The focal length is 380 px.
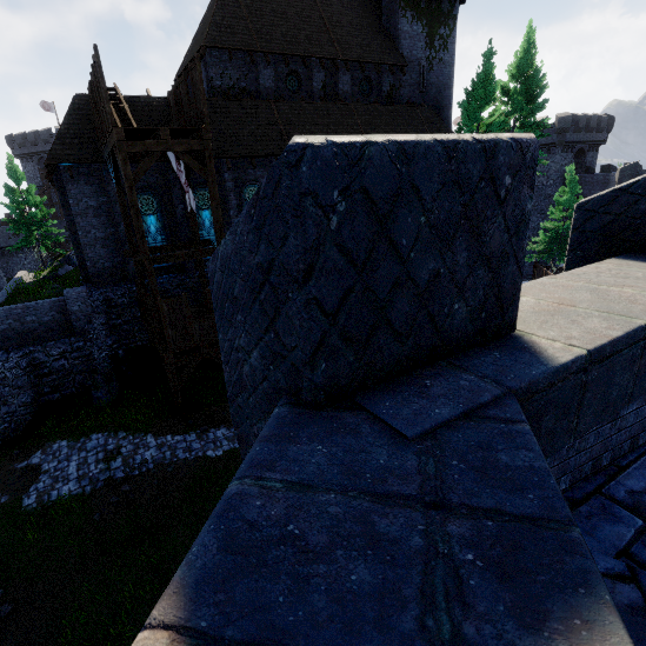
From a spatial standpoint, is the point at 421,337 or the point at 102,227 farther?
the point at 102,227

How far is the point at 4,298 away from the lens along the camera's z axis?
18.4m

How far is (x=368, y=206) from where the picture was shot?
1.41 m

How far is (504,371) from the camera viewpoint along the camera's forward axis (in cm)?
173

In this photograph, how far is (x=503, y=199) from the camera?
1808 millimetres

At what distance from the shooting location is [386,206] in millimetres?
1450

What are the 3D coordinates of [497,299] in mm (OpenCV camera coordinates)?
(886, -117, 1987)

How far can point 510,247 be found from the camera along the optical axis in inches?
76.1

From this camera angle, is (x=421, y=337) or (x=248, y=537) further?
(x=421, y=337)

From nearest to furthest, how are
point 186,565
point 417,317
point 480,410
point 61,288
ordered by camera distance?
1. point 186,565
2. point 480,410
3. point 417,317
4. point 61,288

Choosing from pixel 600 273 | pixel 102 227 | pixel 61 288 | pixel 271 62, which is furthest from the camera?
pixel 271 62

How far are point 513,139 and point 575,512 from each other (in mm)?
2087

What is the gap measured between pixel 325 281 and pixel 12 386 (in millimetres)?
20673

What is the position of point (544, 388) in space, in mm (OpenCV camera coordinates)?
(981, 296, 1733)

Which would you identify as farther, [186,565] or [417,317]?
[417,317]

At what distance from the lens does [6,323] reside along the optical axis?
16568mm

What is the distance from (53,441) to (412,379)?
59.0ft

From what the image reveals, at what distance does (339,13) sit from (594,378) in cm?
3362

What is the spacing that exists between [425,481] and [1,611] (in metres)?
14.7

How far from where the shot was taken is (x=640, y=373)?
2331mm

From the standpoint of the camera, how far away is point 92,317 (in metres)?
18.2

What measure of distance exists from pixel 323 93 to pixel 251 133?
303 inches

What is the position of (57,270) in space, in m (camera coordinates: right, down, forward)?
(-20.45, -4.05, 27.87)
